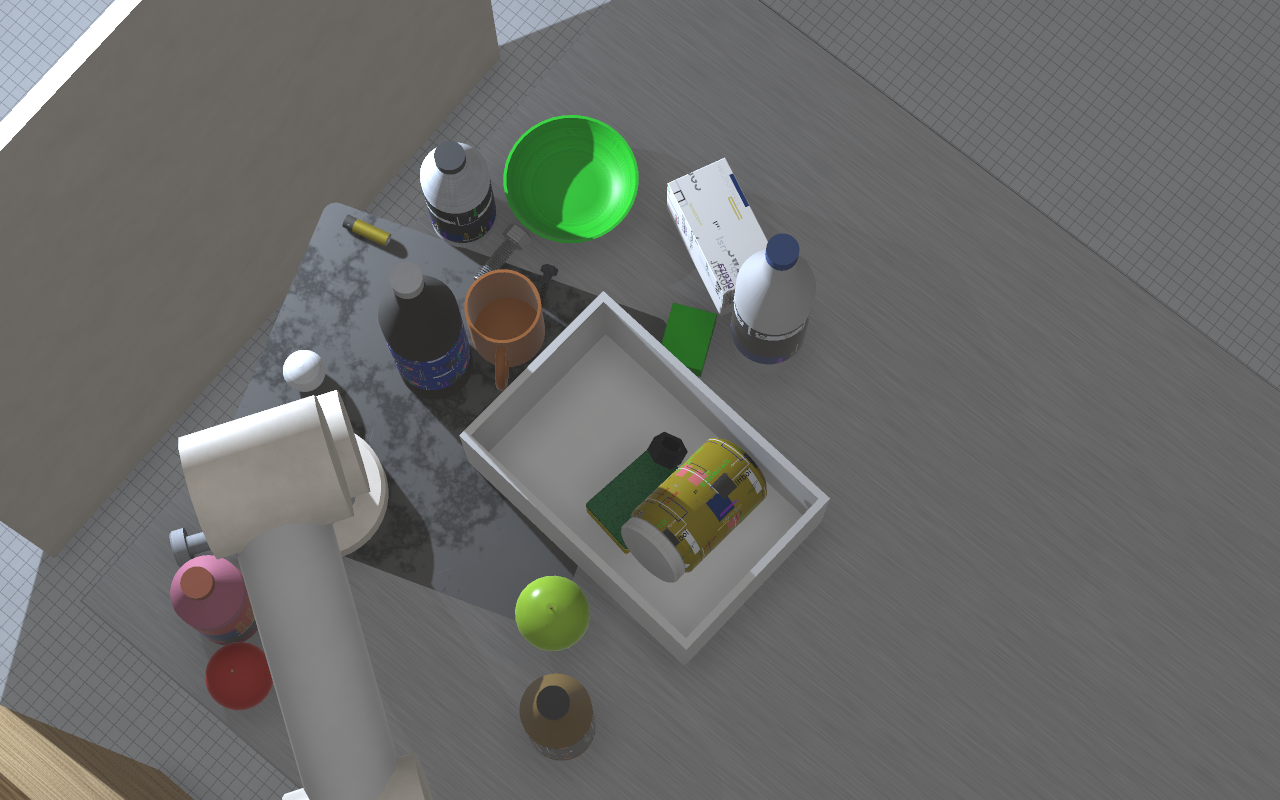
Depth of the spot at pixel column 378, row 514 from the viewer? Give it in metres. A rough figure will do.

2.3 m

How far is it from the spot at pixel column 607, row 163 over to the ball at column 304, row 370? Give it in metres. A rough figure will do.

0.4 m

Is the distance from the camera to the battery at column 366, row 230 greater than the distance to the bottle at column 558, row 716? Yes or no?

yes

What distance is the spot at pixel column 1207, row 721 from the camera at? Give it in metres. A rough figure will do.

2.3 m

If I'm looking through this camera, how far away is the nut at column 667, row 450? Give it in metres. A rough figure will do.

2.3 m

